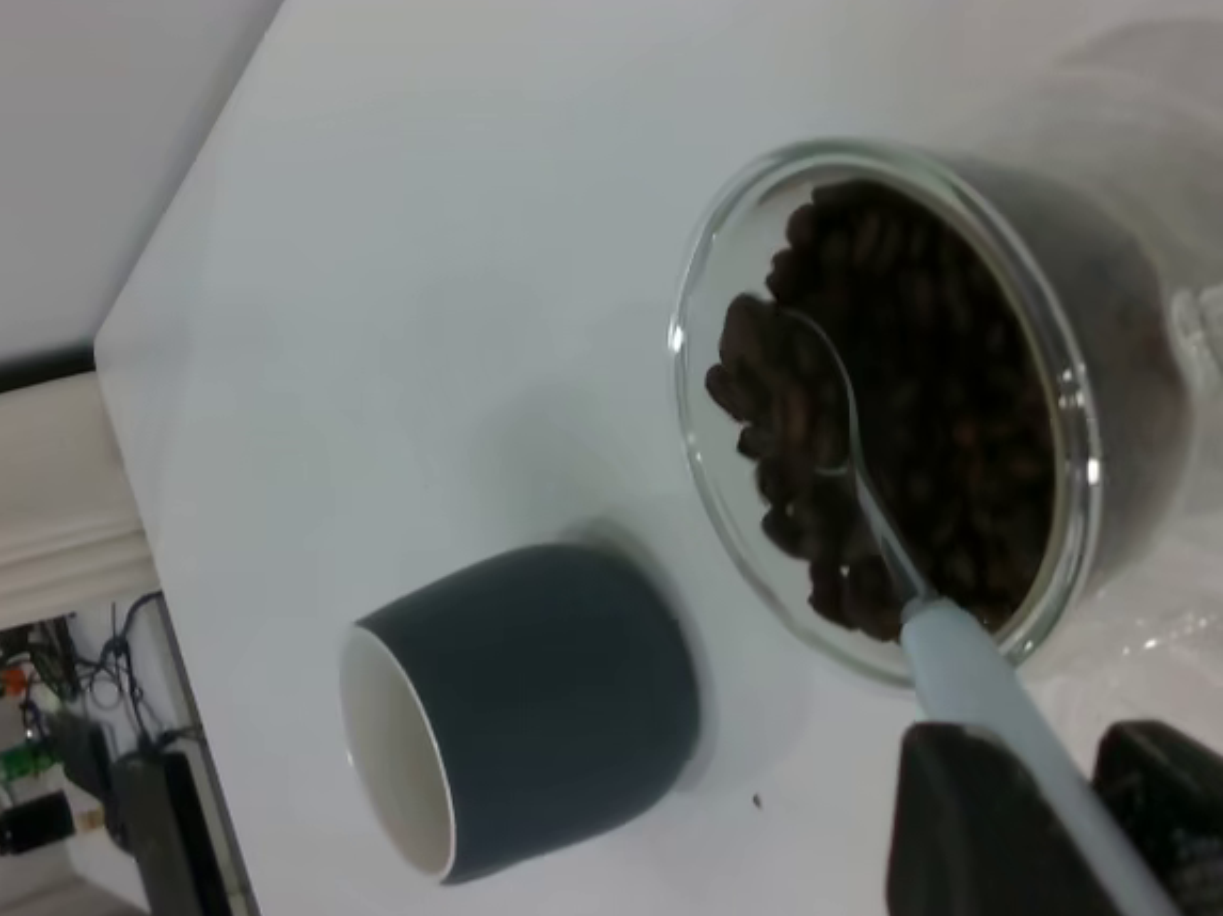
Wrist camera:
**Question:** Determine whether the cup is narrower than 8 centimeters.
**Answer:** no

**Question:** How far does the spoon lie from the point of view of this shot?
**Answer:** 21.4 centimeters

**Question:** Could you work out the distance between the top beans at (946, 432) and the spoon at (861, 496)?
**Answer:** 2.1 centimeters

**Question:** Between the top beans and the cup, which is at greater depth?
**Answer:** the cup

